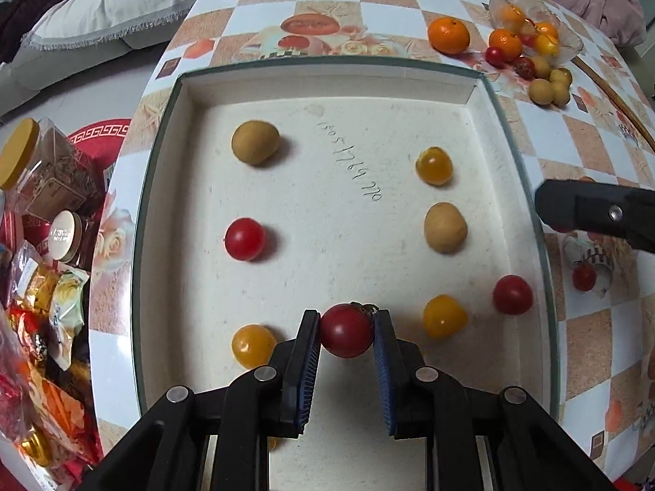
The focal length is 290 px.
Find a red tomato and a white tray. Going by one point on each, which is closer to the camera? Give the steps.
Red tomato: pixel (243, 239), depth ≈ 13.3 cm
White tray: pixel (345, 239), depth ≈ 15.5 cm
Compare the depths: 13.3 < 15.5
Closer: red tomato
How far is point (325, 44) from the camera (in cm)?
20.3
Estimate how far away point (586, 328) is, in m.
0.158
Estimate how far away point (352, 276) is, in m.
0.150
